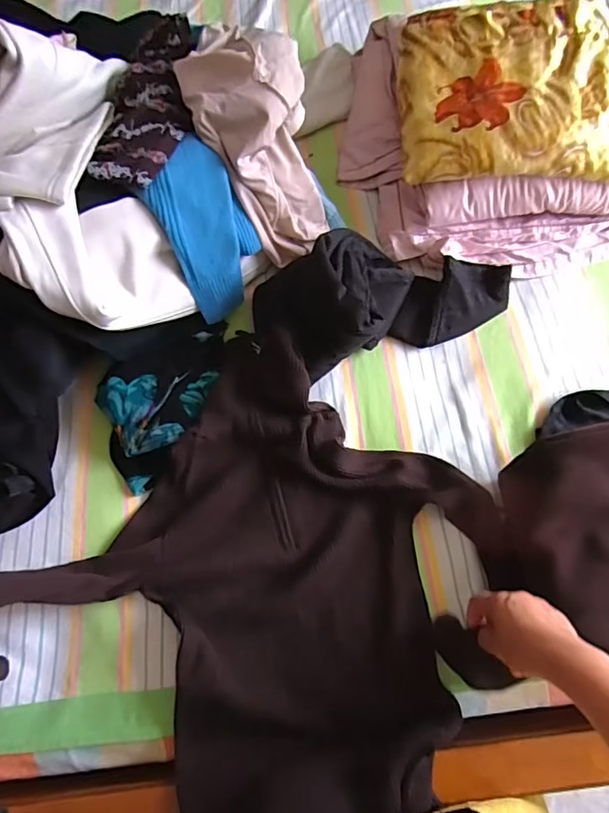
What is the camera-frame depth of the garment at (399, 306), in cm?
74.8
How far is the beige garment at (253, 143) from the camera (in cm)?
74.2
